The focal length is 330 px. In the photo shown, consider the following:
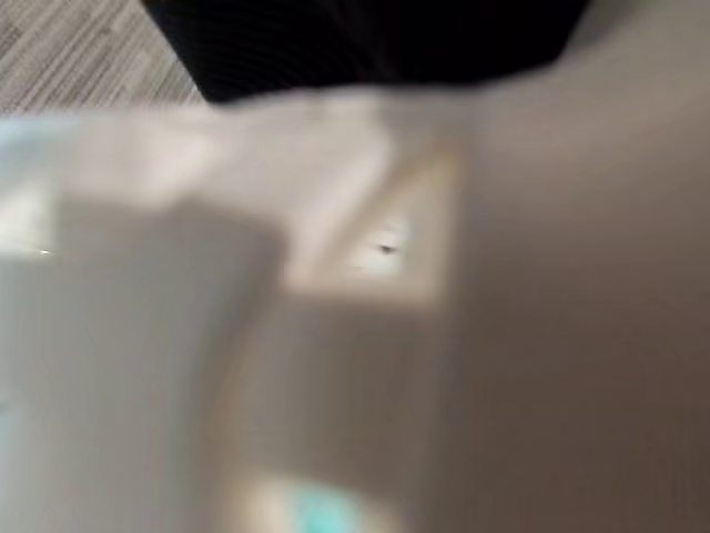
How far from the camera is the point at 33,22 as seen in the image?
57.6cm

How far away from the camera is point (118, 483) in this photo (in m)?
0.124

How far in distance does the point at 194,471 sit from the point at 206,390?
3.0 centimetres

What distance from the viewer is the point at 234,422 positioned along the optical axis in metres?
0.134

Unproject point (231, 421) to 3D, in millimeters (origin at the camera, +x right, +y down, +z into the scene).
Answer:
(-53, 57, 134)

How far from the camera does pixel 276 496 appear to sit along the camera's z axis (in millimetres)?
126

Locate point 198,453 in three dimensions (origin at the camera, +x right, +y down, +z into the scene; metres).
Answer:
(-0.061, 0.064, 0.124)

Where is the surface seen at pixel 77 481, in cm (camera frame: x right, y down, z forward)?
(-10.9, 7.7, 12.7)

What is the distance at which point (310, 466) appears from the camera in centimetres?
13.1

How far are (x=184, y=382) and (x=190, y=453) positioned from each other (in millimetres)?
31

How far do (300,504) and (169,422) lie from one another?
60mm

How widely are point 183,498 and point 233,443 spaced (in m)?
0.023

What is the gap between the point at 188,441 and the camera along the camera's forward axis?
0.127 metres

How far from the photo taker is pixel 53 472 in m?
0.129

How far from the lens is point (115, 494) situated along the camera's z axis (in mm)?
124

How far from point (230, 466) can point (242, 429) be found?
0.044 ft

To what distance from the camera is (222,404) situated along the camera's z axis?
13.7 centimetres
